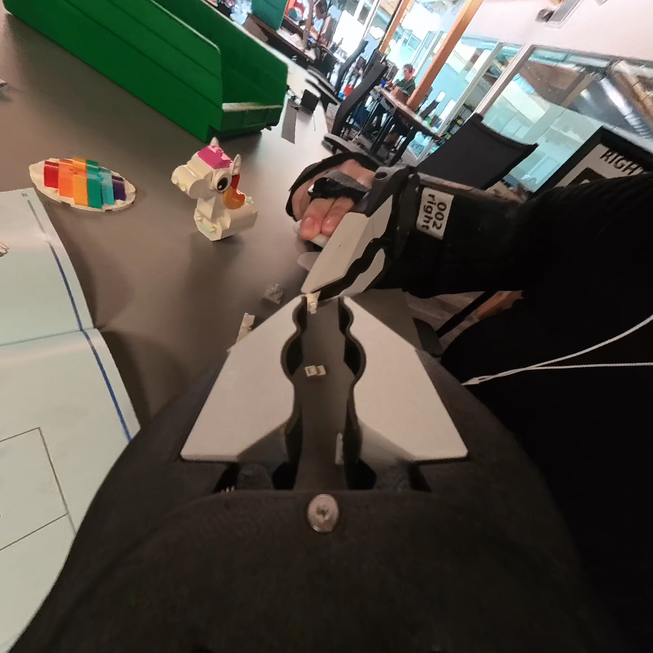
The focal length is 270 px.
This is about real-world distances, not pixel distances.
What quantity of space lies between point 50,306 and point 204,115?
0.32m

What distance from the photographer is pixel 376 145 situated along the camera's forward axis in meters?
4.27

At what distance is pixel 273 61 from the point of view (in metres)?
0.44

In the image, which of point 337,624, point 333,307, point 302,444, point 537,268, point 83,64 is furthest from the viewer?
point 83,64

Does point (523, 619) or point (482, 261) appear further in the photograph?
point (482, 261)

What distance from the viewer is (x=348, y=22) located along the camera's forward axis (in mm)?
4210

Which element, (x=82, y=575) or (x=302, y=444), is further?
(x=302, y=444)

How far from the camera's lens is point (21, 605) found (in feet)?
0.30

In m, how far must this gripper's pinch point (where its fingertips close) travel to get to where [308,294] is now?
0.01

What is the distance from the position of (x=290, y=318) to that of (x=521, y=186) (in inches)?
203.04

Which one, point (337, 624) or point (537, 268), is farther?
point (537, 268)

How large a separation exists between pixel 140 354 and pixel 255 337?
108 millimetres

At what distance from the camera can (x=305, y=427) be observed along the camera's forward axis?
0.19m

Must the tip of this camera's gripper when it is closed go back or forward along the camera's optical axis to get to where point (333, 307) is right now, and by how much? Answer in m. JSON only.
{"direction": "forward", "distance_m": 0.134}

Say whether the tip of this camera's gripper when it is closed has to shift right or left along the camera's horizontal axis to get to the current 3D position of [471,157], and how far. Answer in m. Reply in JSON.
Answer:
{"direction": "right", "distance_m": 0.434}

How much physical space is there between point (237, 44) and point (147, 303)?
0.50 meters

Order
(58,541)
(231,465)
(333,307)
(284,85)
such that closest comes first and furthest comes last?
(231,465) → (58,541) → (333,307) → (284,85)

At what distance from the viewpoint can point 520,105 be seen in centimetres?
450.4

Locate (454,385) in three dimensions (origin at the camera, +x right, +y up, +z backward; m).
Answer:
(0.038, -0.018, -0.083)

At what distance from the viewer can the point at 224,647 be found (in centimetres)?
3.7

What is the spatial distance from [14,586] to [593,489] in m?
0.31

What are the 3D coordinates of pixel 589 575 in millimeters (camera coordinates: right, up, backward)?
(174, -164, -181)

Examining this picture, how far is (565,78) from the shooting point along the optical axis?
4.00 meters

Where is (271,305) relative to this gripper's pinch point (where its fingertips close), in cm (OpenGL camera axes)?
(-4.9, 0.3, -9.2)

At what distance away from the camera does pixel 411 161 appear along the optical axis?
14.802 ft

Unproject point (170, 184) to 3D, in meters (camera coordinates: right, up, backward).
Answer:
(-0.159, 0.144, -0.279)

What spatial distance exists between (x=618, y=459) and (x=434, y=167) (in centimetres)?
101.9
